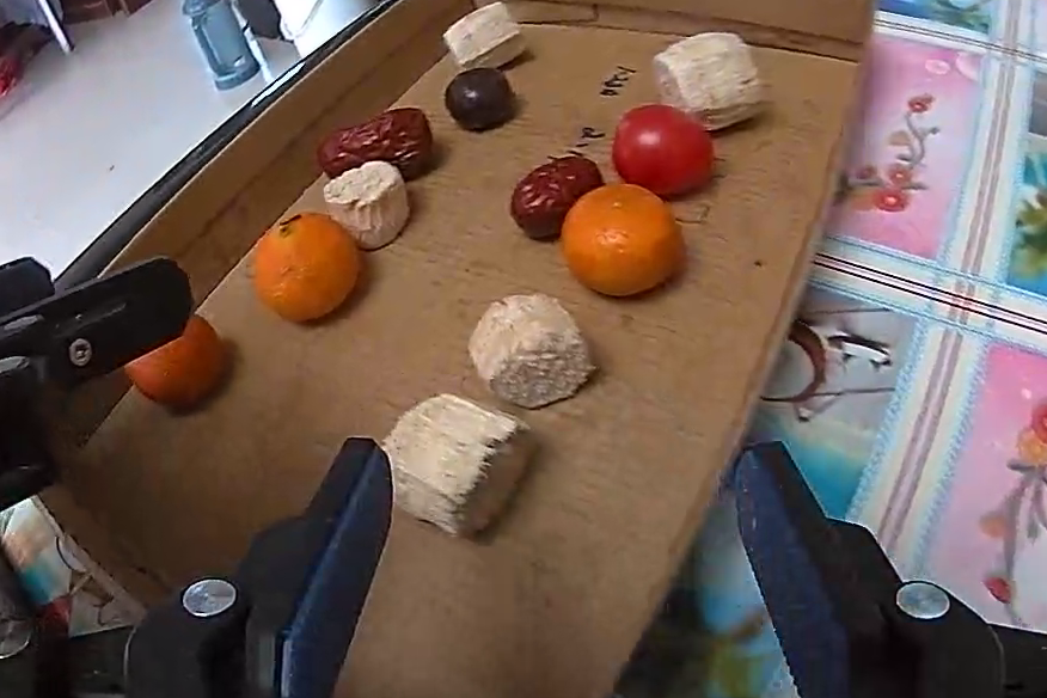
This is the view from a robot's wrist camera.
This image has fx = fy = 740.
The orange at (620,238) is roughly 1.3 inches across.
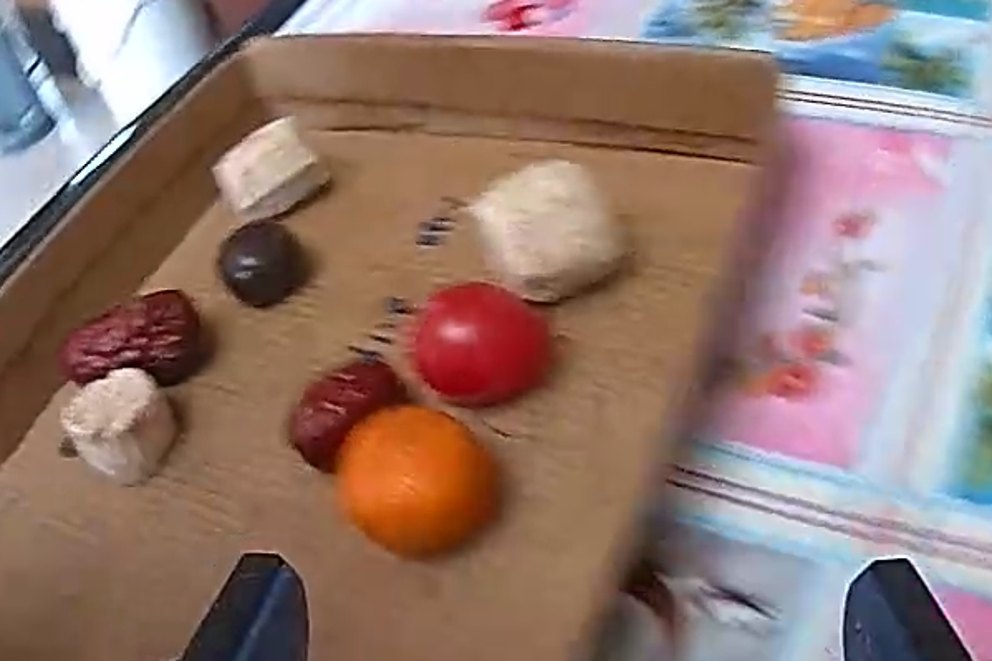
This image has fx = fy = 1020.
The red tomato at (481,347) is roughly 1.3 inches across.
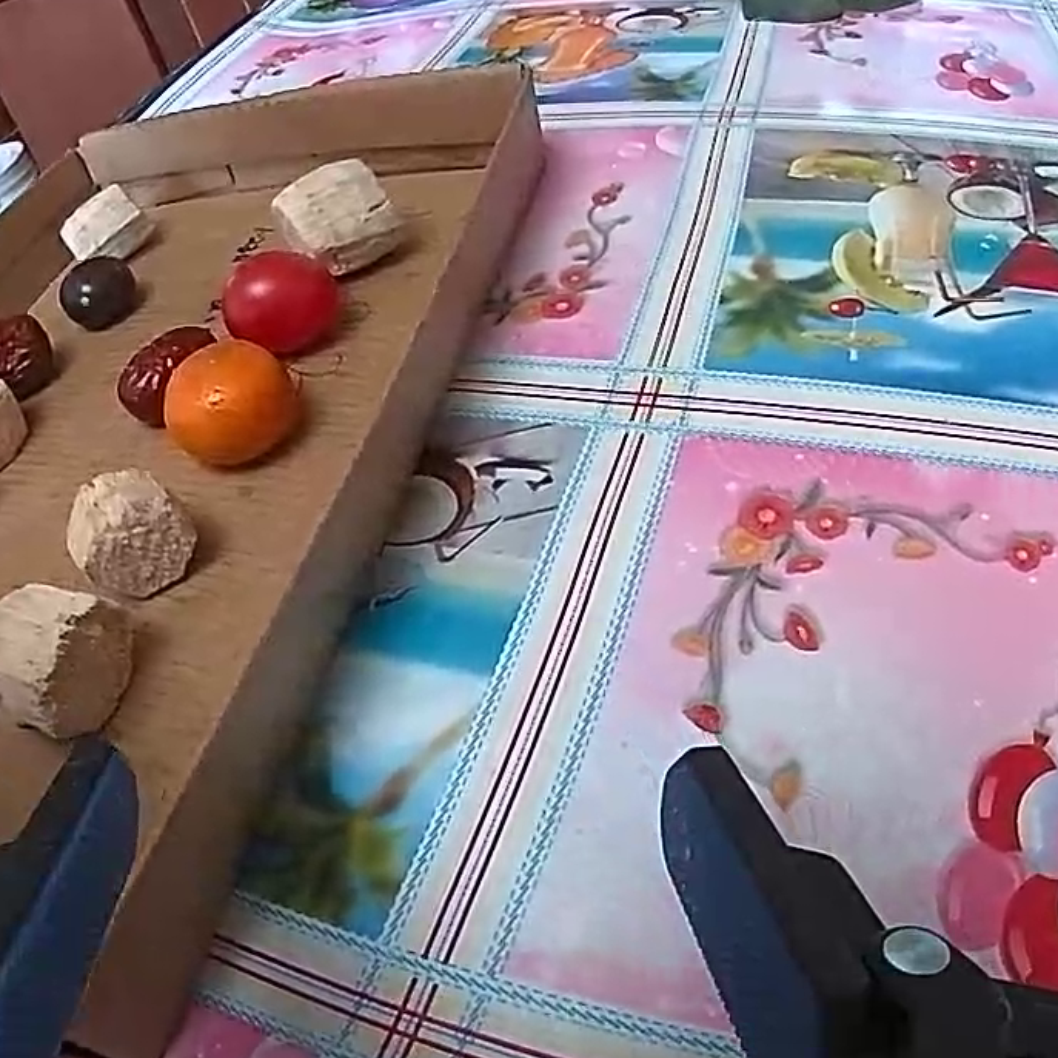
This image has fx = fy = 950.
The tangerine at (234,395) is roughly 1.3 inches across.
